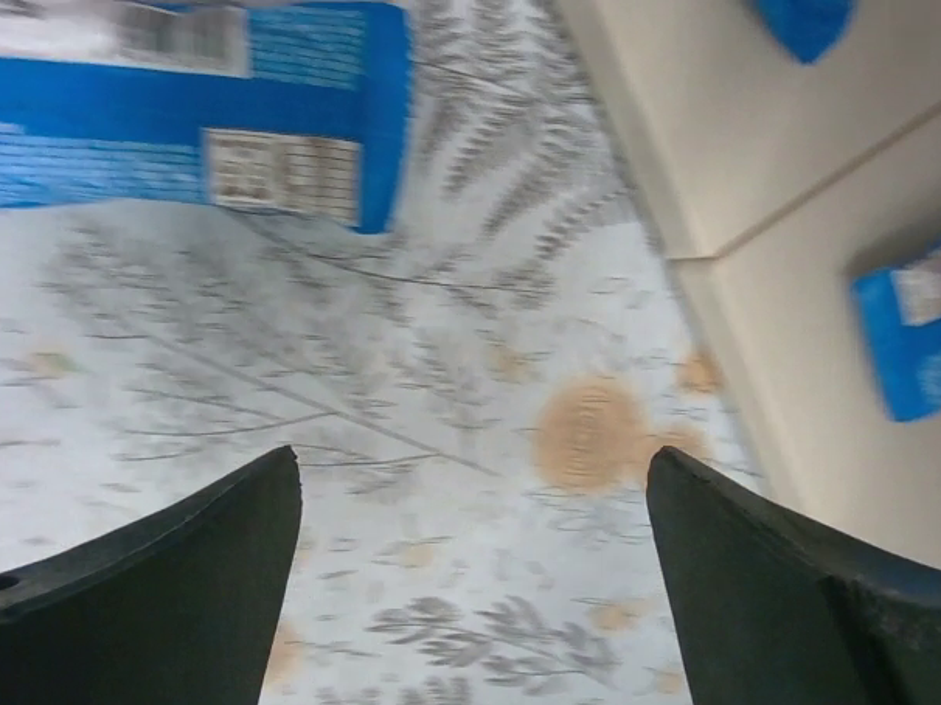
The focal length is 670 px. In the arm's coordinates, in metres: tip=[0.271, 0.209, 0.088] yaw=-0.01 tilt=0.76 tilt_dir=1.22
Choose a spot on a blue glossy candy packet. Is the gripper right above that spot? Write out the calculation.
Blue glossy candy packet: at (24, 104)
Going straight down, the gripper lands at: (400, 393)
Offset right in the image ≈ -0.098 m
Offset up in the image ≈ 0.084 m
Image right, in the arm's axes = (cos(yaw), sin(yaw)) = (cos(-0.01), sin(-0.01)) = (1.000, -0.010)
Image up, in the arm's axes = (-sin(yaw), cos(yaw)) = (0.010, 1.000)
Move = offset right × image right + offset up × image up = -0.098 × (1.000, -0.010) + 0.084 × (0.010, 1.000) = (-0.097, 0.085) m
Goal = tip + move = (0.271, 0.209) + (-0.097, 0.085) = (0.174, 0.294) m
Distance to move = √((-0.097)² + 0.085²) = 0.129 m
Lined up (within 0.02 m)? 0.129 ≥ 0.02, so no
